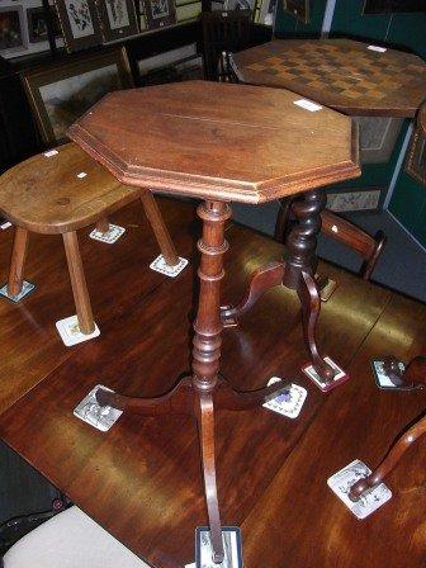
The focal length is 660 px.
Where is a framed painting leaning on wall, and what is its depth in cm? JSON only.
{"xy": [74, 89], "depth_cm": 285.3}
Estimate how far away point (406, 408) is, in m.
1.918
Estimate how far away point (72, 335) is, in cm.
207.0
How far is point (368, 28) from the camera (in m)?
3.456
